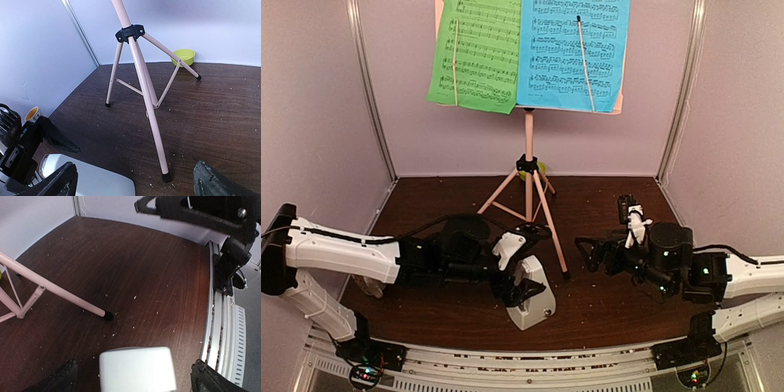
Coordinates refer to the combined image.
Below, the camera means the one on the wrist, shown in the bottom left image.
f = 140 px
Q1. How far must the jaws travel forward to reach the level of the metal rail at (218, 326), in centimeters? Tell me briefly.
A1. Around 17.2 cm to go.

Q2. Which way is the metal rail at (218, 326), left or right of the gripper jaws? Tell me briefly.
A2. It's right for the metal rail at (218, 326).

